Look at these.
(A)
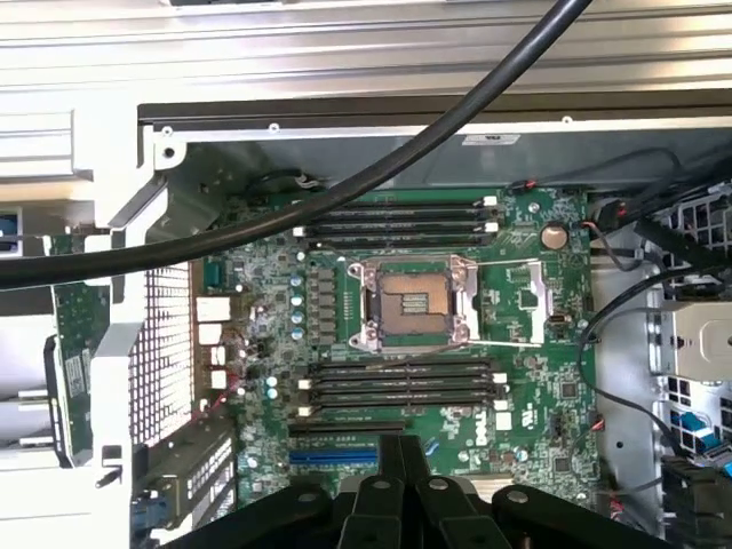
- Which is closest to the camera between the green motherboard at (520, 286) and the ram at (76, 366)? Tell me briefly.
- Closer: the ram
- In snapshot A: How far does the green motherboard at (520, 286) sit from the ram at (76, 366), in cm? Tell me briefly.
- They're about 33.0 centimeters apart.
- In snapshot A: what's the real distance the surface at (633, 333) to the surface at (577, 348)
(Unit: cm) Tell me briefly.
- It's about 5.4 centimeters.
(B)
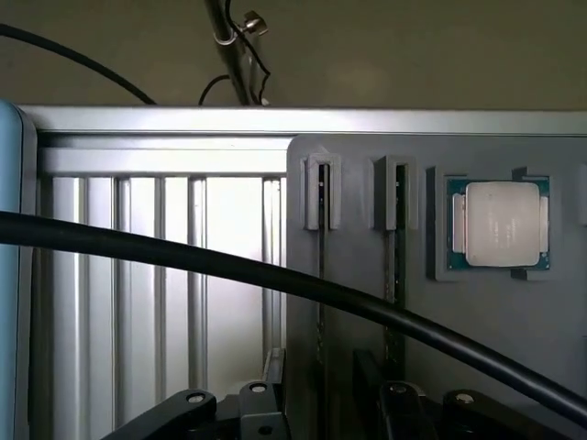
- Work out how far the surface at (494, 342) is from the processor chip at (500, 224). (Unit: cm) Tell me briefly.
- The distance is about 6.4 centimeters.
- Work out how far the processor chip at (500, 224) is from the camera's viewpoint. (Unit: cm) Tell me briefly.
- 17.7 centimeters or so.
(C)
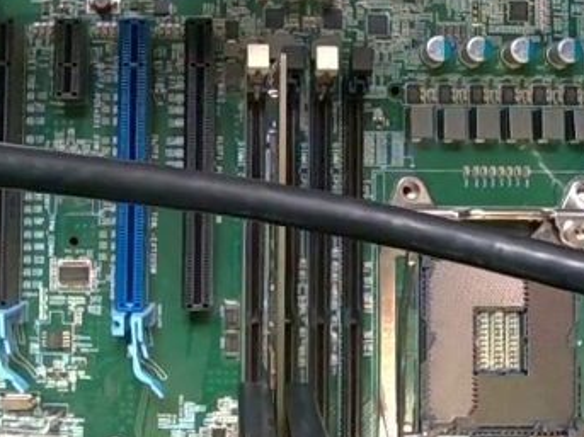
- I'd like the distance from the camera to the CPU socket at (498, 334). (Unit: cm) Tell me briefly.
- Looks like 22.4 centimeters.
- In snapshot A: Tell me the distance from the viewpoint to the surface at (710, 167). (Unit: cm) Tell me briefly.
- That's 29.5 centimeters.
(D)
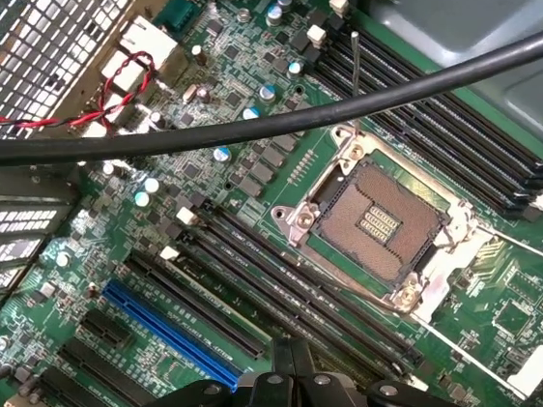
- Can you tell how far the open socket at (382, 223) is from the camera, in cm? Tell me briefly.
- 21.3 centimeters or so.
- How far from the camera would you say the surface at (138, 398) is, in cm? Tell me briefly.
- That's 20.5 centimeters.
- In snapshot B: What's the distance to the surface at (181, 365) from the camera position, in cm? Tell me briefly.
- Maybe 19.5 centimeters.
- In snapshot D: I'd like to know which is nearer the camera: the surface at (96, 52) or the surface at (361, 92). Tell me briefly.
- The surface at (96, 52).
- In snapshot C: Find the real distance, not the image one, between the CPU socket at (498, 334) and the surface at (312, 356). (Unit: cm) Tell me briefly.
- About 6.0 centimeters.
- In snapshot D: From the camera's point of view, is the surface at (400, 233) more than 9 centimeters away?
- Yep
